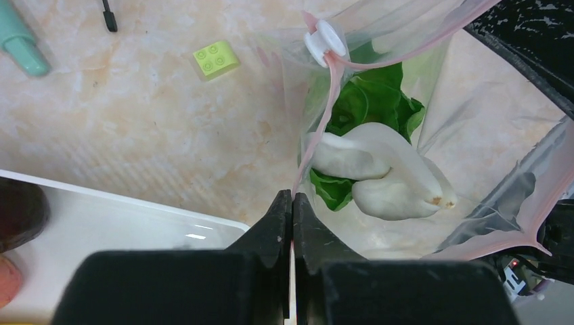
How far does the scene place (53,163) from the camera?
12.71 inches

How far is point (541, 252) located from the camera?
0.32 metres

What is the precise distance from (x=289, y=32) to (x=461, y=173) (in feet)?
1.04

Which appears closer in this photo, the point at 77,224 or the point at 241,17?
the point at 77,224

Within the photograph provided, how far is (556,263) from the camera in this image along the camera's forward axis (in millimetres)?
304

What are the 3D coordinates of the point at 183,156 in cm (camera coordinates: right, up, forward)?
(-13.1, 0.7, 35.1)

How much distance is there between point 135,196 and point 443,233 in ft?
1.33

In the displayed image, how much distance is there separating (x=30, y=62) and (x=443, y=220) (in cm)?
53.8

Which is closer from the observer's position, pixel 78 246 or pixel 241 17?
pixel 78 246

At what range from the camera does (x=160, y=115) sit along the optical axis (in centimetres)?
35.0

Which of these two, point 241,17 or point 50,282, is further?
point 241,17

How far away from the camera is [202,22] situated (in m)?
0.37

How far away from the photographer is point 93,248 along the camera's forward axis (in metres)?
0.32

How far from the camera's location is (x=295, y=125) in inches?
15.06

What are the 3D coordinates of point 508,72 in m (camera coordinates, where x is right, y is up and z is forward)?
(0.344, 0.143, 0.459)

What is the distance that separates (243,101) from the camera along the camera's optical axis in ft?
1.22

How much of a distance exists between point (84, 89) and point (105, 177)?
0.11 metres

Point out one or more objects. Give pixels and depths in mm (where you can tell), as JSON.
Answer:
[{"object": "light green block", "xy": [216, 59], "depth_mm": 349}, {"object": "green cabbage", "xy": [371, 101], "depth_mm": 229}, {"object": "pinkish zipper", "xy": [315, 142]}, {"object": "white slider", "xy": [324, 39], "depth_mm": 115}]
